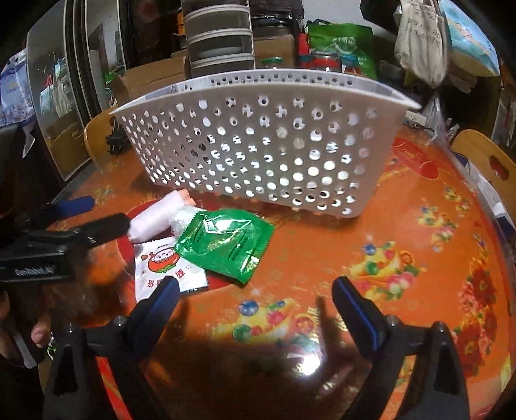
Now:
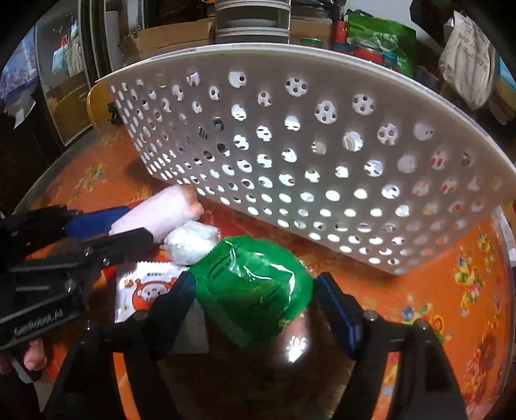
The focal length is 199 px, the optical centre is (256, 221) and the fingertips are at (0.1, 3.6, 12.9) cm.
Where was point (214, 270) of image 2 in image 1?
[197, 235]
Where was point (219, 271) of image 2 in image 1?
[200, 235]
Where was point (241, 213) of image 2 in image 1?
[222, 195]
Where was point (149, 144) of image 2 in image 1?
[150, 160]
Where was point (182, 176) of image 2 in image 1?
[177, 177]
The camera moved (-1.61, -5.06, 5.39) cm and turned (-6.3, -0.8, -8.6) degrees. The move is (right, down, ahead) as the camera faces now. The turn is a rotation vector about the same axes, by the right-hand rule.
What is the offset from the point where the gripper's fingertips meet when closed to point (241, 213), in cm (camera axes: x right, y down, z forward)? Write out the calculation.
Same point in image 1: (222, 195)
Lens distortion: small
Corrected for the turn = (222, 195) rotated by (6.3, 0.8, 8.6) degrees = (230, 168)
Shift in y = 168 - 213 = -45 px
Pixels from centre = 168 - 221 = -53 px
Depth = (focal length × move down - pixels from centre × move ahead) / shift = (199 × (-5.06) - (-53) × 5.39) / (-45) = (-1006.94 - (-285.67)) / (-45) = -721.27 / (-45) = 16.0 cm
Right of the camera = (x - centre x) × depth / focal length = (241 - 256) × 16.0 / 199 = -1.2 cm
Down from the camera = (y - centre y) × depth / focal length = (213 - 221) × 16.0 / 199 = -0.6 cm
Offset = (right, down, depth) - fingertips = (-1.2, -0.6, 16.0) - (0.1, 3.6, 12.9) = (-1.3, -4.2, 3.1) cm
Would the fingertips close on that exact spot? no
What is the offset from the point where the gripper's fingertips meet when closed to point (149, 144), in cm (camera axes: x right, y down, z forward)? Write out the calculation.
Same point in image 1: (150, 160)
Lens distortion: too large to triangulate
Depth by eye ≈ 13.3 cm
Right of the camera ≈ -8.6 cm
Down from the camera ≈ -6.2 cm
Offset = (right, down, depth) - fingertips = (-8.6, -6.2, 13.3) - (0.1, 3.6, 12.9) = (-8.7, -9.8, 0.4) cm
Would the fingertips close on that exact spot? no
